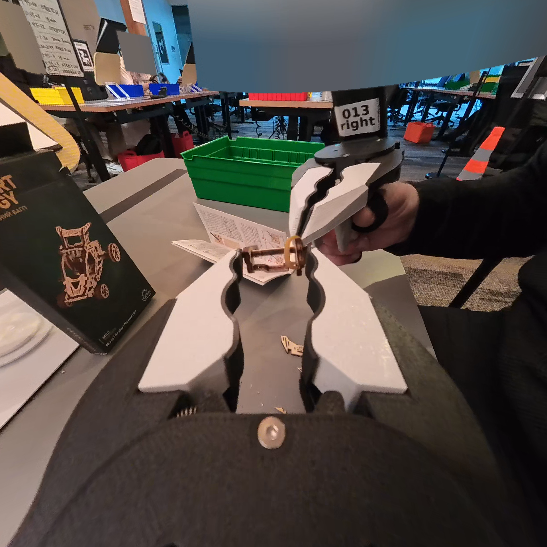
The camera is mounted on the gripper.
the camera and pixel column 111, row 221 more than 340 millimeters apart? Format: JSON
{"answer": true}
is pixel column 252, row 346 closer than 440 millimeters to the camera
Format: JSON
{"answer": true}
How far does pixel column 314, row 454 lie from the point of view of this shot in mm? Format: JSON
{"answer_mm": 46}
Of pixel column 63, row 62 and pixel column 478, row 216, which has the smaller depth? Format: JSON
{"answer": "pixel column 478, row 216"}
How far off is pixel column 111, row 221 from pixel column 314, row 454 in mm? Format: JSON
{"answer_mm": 571}
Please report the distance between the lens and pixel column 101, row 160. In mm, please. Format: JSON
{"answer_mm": 2053}
